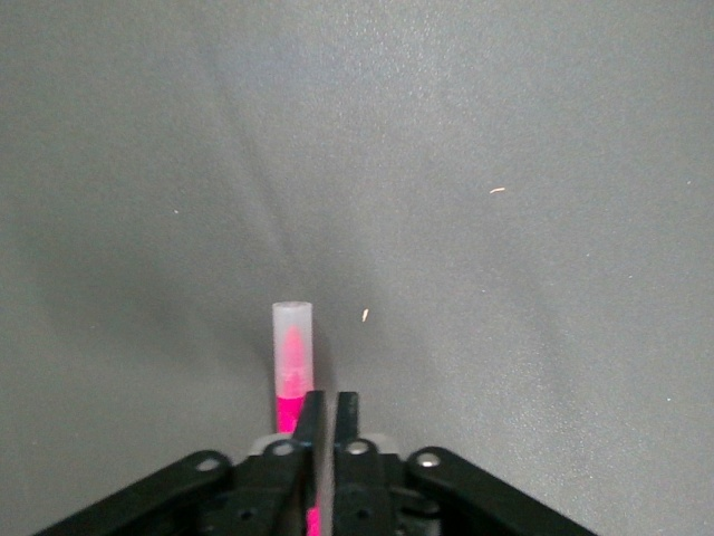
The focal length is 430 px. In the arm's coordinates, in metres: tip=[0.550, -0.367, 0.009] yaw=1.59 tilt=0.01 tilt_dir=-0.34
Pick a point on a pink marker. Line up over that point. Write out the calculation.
Pink marker: at (290, 352)
Where the gripper would land: (336, 416)
Offset right in the image ≈ -0.017 m
Offset up in the image ≈ 0.029 m
Image right, in the arm's axes = (cos(yaw), sin(yaw)) = (cos(1.59), sin(1.59)) = (-0.019, 1.000)
Image up, in the arm's axes = (-sin(yaw), cos(yaw)) = (-1.000, -0.019)
Move = offset right × image right + offset up × image up = -0.017 × (-0.019, 1.000) + 0.029 × (-1.000, -0.019) = (-0.029, -0.018) m
Goal = tip + move = (0.550, -0.367) + (-0.029, -0.018) = (0.521, -0.385) m
Length of the move = √((-0.029)² + (-0.018)²) = 0.034 m
Lined up to begin with (within 0.02 m)? 0.034 ≥ 0.02, so no
